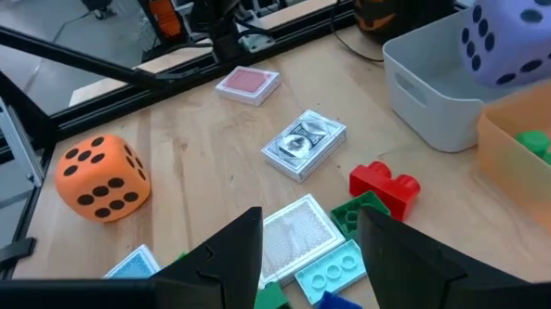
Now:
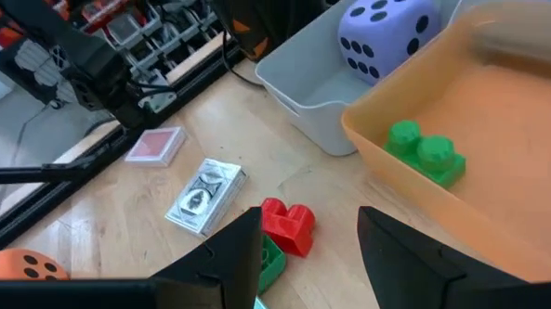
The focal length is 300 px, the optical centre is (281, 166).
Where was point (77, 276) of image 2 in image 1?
[159, 180]
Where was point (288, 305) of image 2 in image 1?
hidden
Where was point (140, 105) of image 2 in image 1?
[239, 40]
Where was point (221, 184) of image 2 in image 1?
[324, 137]
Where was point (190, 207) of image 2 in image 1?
[290, 148]
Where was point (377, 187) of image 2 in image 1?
[481, 183]
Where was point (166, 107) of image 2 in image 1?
[263, 50]
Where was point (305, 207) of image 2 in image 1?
[414, 179]
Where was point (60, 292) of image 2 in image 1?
on the gripper
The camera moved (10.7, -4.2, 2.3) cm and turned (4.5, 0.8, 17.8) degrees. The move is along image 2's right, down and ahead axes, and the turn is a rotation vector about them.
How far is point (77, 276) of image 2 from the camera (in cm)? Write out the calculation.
In image 1: (159, 180)
Lens distortion: small
With the camera's turn undone = (159, 180) rotated by (-4.5, -0.8, -17.8) degrees = (167, 242)
Parallax in x = 167 - 77 = 90 px
Pixels from centre = 167 - 281 = -114 px
Depth = (focal length * move right - pixels from centre * move ahead) / parallax = (300 * 10.7 - (-114) * 2.3) / 90 = (3210 - (-262.2)) / 90 = 3472.2 / 90 = 38.6 cm
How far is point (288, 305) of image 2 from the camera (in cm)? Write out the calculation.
In image 1: hidden, so can't triangulate
Depth by eye: about 24.8 cm
